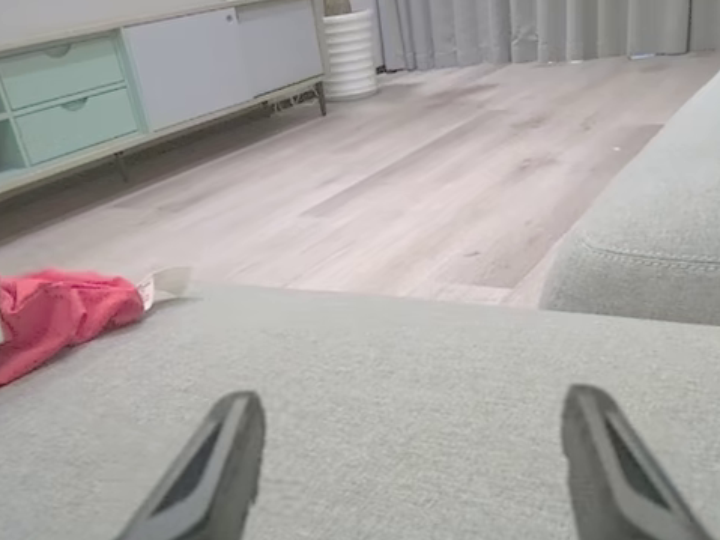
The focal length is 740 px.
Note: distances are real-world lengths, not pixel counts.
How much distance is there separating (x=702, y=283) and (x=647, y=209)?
0.092 m

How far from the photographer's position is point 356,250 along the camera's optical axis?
1648 millimetres

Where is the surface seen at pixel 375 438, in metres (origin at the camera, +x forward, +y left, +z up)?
(0.285, -0.006, -0.066)

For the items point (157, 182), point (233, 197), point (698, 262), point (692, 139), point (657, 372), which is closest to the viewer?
point (657, 372)

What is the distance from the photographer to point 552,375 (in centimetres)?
31.8

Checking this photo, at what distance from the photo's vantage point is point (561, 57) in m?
3.779

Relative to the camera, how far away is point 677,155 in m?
0.677

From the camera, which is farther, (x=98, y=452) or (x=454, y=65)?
(x=454, y=65)

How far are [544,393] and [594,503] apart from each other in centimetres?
22.2

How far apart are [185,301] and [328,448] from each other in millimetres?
241

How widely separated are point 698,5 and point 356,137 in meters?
1.788

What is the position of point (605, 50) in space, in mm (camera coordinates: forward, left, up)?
(3656, -1190, 1058)

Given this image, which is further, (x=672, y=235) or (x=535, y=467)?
(x=672, y=235)

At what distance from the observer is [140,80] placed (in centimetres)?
246.6

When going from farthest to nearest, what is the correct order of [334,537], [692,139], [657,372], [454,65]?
[454,65], [692,139], [657,372], [334,537]

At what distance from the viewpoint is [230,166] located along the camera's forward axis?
264.5 centimetres

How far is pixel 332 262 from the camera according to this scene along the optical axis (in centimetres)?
160.2

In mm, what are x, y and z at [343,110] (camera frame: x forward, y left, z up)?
(3372, 68, 695)

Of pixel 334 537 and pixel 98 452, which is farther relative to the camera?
pixel 98 452

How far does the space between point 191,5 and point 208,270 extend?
1.825 metres

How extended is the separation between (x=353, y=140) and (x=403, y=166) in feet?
1.641

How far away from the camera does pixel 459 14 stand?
13.122 ft

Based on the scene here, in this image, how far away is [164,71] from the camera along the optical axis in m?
2.548
